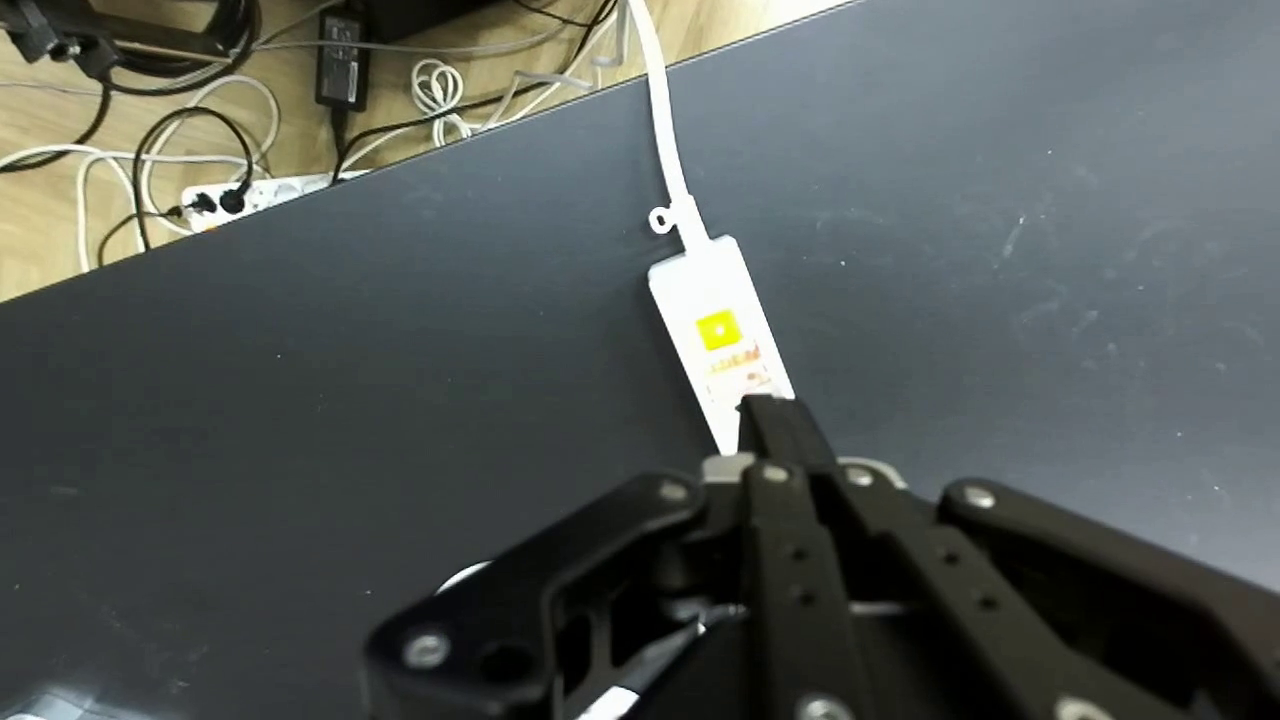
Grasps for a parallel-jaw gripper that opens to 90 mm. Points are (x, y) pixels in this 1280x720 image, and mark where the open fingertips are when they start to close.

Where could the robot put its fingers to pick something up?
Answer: [[633, 283], [752, 234]]

